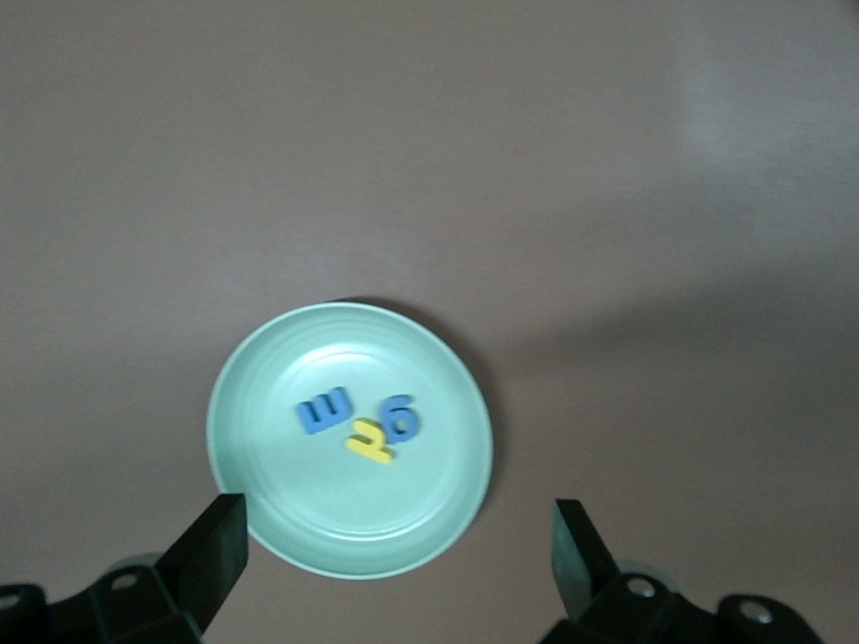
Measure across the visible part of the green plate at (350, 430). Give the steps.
True size ~ 19.9 cm
Edge pixels: (270, 320), (431, 558)
Size in pixels = sqrt((431 - 270)**2 + (558 - 320)**2) = 287 px
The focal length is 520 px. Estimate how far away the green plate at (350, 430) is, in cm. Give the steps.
Distance from the camera = focal length * true size / size in pixels = 520 * 19.9 / 287 = 36.1 cm
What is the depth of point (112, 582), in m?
0.103
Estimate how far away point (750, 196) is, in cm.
33.2
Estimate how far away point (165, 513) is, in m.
0.410
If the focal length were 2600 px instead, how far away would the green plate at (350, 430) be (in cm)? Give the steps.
Distance from the camera = focal length * true size / size in pixels = 2600 * 19.9 / 287 = 180.3 cm
